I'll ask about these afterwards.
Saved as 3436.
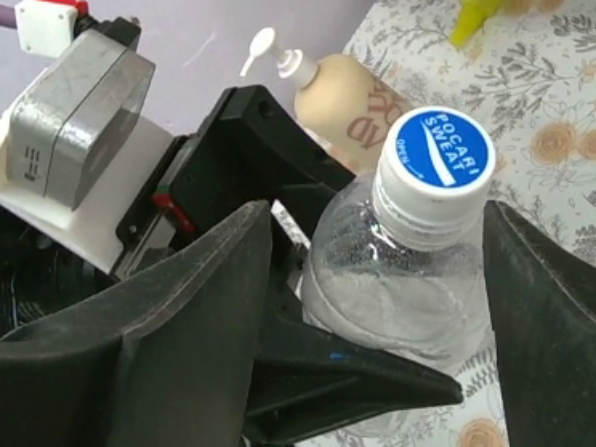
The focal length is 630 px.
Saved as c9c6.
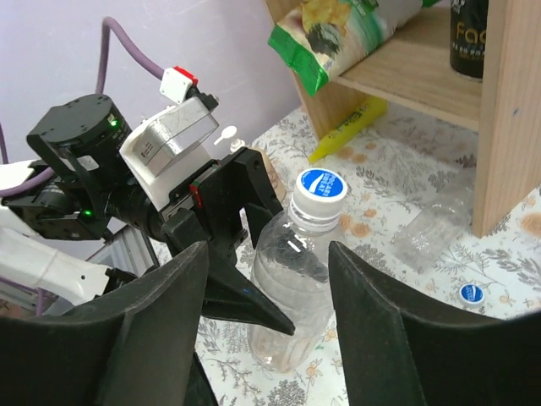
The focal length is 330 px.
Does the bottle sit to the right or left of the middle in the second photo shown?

Right.

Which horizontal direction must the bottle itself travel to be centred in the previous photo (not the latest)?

Left.

